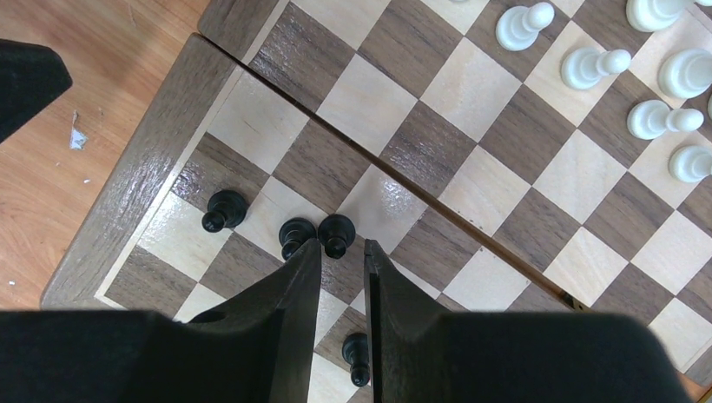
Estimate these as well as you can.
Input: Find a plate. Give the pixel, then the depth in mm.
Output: Not in frame
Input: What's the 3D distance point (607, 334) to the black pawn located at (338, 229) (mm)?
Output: 124 mm
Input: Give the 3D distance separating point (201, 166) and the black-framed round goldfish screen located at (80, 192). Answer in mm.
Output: Black-framed round goldfish screen not visible
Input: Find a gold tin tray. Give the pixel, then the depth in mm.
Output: No gold tin tray in view
